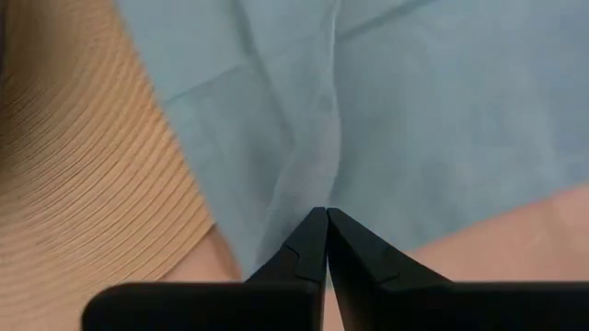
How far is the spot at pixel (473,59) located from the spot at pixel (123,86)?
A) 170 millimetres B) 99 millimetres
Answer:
A)
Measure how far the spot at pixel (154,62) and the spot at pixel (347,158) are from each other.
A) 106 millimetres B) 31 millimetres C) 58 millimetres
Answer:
A)
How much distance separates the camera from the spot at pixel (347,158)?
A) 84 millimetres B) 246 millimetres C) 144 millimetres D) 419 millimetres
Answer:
C)
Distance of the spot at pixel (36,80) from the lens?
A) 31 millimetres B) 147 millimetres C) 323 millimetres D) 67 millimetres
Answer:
B)
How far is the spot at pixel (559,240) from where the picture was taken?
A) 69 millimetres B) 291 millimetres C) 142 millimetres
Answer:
C)
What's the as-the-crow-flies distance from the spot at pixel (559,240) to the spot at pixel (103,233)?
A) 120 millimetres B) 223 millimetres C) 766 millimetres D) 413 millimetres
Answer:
B)
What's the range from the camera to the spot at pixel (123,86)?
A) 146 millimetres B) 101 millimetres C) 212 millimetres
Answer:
A)
